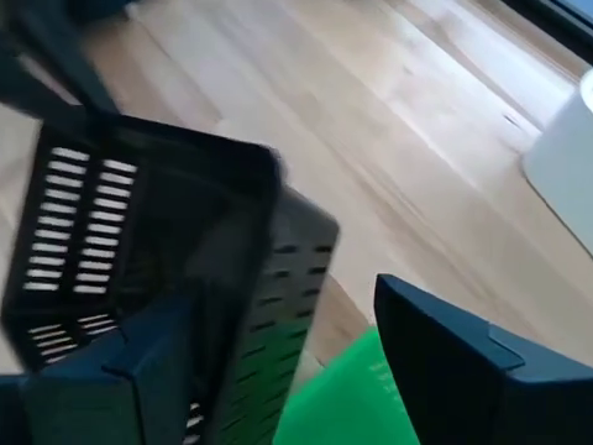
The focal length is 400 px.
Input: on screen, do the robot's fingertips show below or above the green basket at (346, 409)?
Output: In the photo, the robot's fingertips are above the green basket at (346, 409).
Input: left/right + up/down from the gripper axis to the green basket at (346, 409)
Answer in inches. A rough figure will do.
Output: It's 2 inches right and 6 inches down.
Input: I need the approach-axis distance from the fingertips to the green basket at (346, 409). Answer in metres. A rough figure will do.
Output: Approx. 0.10 metres.
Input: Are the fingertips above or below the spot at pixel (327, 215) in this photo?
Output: In the photo, the fingertips are below the spot at pixel (327, 215).
